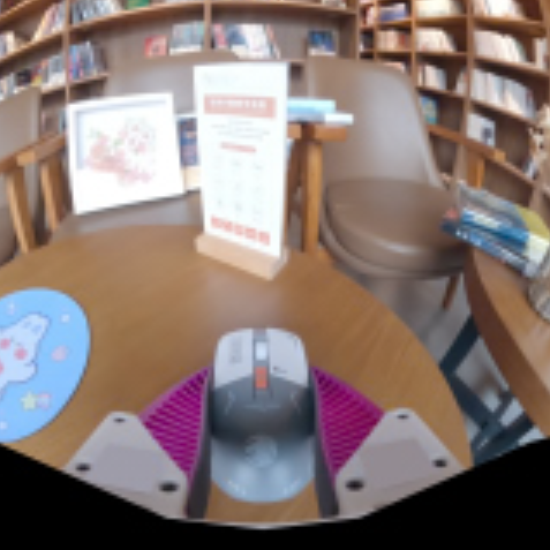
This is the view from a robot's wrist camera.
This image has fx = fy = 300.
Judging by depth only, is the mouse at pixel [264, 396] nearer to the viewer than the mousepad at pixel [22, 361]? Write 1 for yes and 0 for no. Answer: 1
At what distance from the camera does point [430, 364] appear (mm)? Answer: 238 mm or so.
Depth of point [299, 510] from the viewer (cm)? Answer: 14.5 cm, roughly.
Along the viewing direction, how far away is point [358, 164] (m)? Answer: Its depth is about 0.887 m.
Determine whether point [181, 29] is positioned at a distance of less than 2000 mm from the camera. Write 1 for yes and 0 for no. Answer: 1
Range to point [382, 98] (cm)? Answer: Point [382, 98] sits about 84.9 cm away.
